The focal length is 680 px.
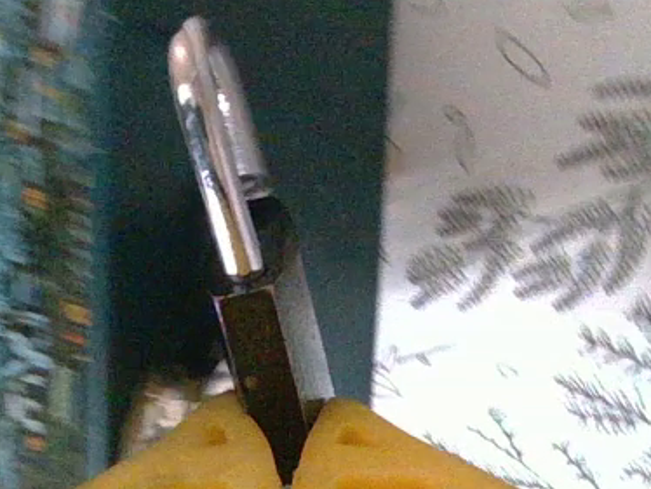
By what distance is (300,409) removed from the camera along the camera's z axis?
0.087 meters

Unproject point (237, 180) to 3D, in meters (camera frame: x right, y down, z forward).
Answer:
(-0.011, -0.008, 0.085)

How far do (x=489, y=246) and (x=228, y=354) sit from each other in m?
0.066

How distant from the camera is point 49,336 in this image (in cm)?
9.4

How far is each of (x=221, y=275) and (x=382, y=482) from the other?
1.19 inches

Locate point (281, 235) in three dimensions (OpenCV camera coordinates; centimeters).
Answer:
(-0.6, -0.1, 9.0)

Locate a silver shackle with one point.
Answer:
[211, 152]

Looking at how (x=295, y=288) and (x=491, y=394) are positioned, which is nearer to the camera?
(x=295, y=288)

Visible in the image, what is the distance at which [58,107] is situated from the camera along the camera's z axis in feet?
0.282

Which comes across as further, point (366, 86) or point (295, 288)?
point (366, 86)

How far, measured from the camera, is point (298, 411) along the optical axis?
0.087m

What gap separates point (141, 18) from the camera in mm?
84

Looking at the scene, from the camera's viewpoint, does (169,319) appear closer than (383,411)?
Yes

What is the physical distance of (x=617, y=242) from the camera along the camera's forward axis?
0.396 feet

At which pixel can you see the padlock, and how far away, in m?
(272, 343), 0.085 m

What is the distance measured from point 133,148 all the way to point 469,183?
72 millimetres

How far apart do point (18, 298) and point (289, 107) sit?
5.3 cm

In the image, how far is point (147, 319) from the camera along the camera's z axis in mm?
93

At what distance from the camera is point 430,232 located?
5.54 inches
